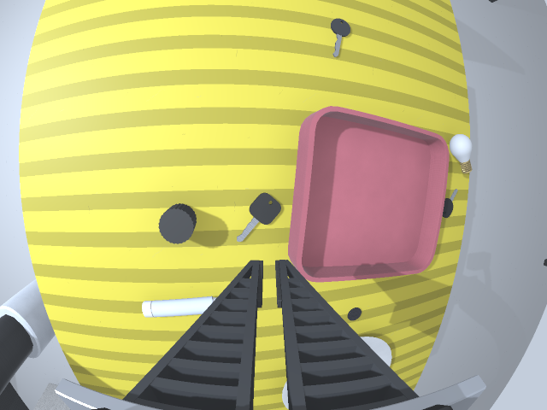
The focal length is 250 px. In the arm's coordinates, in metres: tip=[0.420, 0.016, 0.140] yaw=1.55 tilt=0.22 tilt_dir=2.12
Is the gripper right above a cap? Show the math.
Cap: at (178, 223)
Going straight down, the gripper lands at: (247, 219)
Offset right in the picture ≈ -0.064 m
Offset up in the picture ≈ 0.006 m
Picture right, in the arm's axes = (cos(yaw), sin(yaw)) = (cos(1.55), sin(1.55)) = (0.021, 1.000)
Picture up, in the arm's axes = (-sin(yaw), cos(yaw)) = (-1.000, 0.021)
Move = offset right · picture right + offset up · picture up = -0.064 · (0.021, 1.000) + 0.006 · (-1.000, 0.021) = (-0.007, -0.064) m
Target = tip + move = (0.420, 0.016) + (-0.007, -0.064) = (0.413, -0.048) m
Length of the move = √((-0.007)² + (-0.064)²) = 0.064 m
Lined up (within 0.02 m)? 0.064 ≥ 0.02, so no
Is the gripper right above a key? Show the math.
Key: at (261, 213)
Going straight down, the gripper lands at: (247, 219)
Offset right in the picture ≈ 0.013 m
Offset up in the picture ≈ 0.007 m
Picture right, in the arm's axes = (cos(yaw), sin(yaw)) = (cos(1.55), sin(1.55)) = (0.021, 1.000)
Picture up, in the arm's axes = (-sin(yaw), cos(yaw)) = (-1.000, 0.021)
Move = offset right · picture right + offset up · picture up = 0.013 · (0.021, 1.000) + 0.007 · (-1.000, 0.021) = (-0.007, 0.013) m
Target = tip + move = (0.420, 0.016) + (-0.007, 0.013) = (0.413, 0.029) m
Length of the move = √((-0.007)² + 0.013²) = 0.015 m
Lined up (within 0.02 m)? 0.015 < 0.02, so yes
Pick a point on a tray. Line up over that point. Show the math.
Tray: at (365, 196)
Going straight down, the gripper lands at: (247, 219)
Offset right in the picture ≈ 0.131 m
Offset up in the picture ≈ 0.021 m
Picture right, in the arm's axes = (cos(yaw), sin(yaw)) = (cos(1.55), sin(1.55)) = (0.021, 1.000)
Picture up, in the arm's axes = (-sin(yaw), cos(yaw)) = (-1.000, 0.021)
Move = offset right · picture right + offset up · picture up = 0.131 · (0.021, 1.000) + 0.021 · (-1.000, 0.021) = (-0.018, 0.131) m
Target = tip + move = (0.420, 0.016) + (-0.018, 0.131) = (0.402, 0.147) m
Length of the move = √((-0.018)² + 0.131²) = 0.132 m
Lined up to begin with (within 0.02 m)? 0.132 ≥ 0.02, so no
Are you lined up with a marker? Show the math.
Marker: at (176, 307)
Going straight down, the gripper lands at: (247, 219)
Offset right in the picture ≈ -0.079 m
Offset up in the picture ≈ -0.086 m
Picture right, in the arm's axes = (cos(yaw), sin(yaw)) = (cos(1.55), sin(1.55)) = (0.021, 1.000)
Picture up, in the arm's axes = (-sin(yaw), cos(yaw)) = (-1.000, 0.021)
Move = offset right · picture right + offset up · picture up = -0.079 · (0.021, 1.000) + (-0.086) · (-1.000, 0.021) = (0.084, -0.081) m
Target = tip + move = (0.420, 0.016) + (0.084, -0.081) = (0.504, -0.065) m
Length of the move = √(0.084² + (-0.081)²) = 0.117 m
Lined up (within 0.02 m)? 0.117 ≥ 0.02, so no
